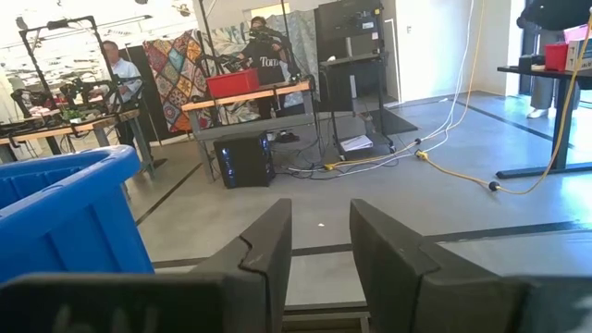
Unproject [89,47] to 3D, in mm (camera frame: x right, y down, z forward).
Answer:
(-2391, -1368, 3435)

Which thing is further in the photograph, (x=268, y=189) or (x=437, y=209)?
(x=268, y=189)

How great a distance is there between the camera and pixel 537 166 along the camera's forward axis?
2281 mm

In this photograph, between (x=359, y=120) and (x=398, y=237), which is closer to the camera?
(x=398, y=237)

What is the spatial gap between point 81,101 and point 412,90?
459.9 cm

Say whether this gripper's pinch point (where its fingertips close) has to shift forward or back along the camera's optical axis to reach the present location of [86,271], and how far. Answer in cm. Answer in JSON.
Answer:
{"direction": "forward", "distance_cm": 5.5}

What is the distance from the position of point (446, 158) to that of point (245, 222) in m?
1.892

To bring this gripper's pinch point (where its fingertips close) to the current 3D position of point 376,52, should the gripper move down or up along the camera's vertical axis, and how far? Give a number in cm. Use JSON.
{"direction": "up", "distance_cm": 113.2}

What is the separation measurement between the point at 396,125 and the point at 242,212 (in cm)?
251.3

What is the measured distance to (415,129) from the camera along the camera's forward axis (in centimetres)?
365.6

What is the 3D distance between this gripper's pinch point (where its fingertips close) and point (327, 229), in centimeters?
198.3

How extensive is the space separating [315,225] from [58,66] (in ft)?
11.667

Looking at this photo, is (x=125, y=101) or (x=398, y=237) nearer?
(x=398, y=237)

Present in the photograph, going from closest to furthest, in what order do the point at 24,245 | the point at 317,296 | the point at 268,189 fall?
the point at 24,245
the point at 317,296
the point at 268,189

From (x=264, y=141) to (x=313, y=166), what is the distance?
58.8cm

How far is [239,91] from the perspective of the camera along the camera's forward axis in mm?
3011

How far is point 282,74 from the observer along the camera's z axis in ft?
10.178

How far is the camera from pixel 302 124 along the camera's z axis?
10.145 feet

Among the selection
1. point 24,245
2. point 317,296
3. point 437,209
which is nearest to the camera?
point 24,245

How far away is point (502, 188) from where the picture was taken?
2087 mm

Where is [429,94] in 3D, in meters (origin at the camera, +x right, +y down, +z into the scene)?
(2.214, -1.153, 4.868)

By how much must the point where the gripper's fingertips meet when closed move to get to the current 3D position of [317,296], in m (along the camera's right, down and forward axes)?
(0.106, 0.643, 1.388)

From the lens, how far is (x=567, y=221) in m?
1.651

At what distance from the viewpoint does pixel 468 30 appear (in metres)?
4.502

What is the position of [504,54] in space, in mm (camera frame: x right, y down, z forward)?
(3042, -1607, 4271)

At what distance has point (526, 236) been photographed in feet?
5.266

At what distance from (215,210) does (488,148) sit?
2562 millimetres
